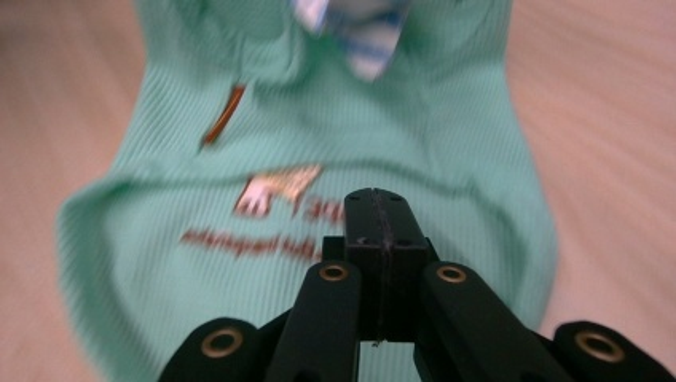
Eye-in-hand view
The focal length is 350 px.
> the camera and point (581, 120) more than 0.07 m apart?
Yes
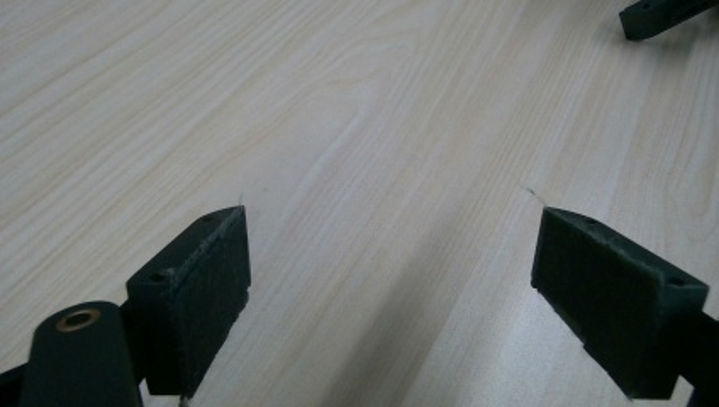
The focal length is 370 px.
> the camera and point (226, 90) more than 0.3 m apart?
No
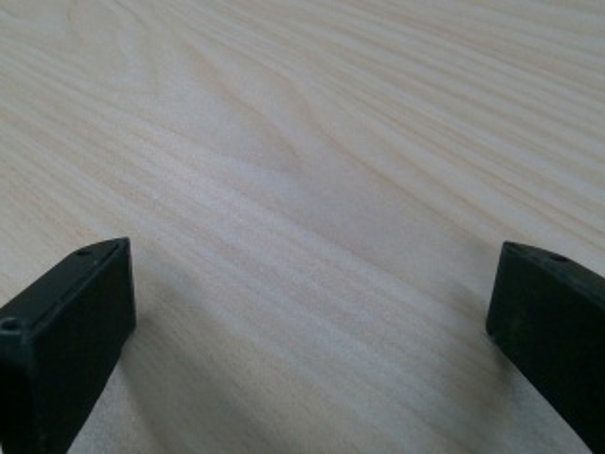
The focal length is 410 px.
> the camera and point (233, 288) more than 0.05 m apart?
Yes
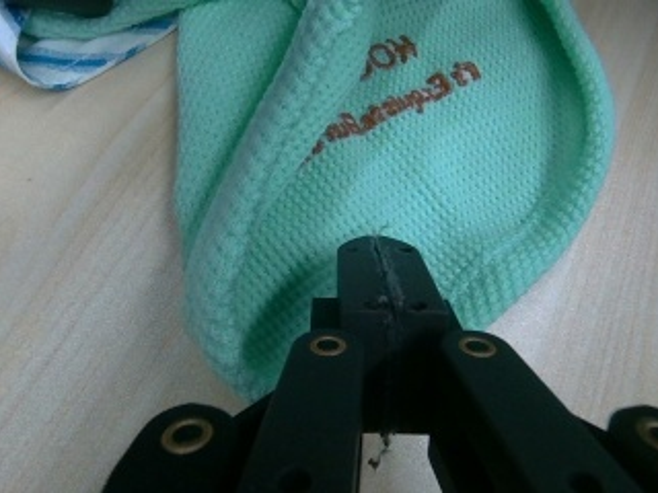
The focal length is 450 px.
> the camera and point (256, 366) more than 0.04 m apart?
Yes
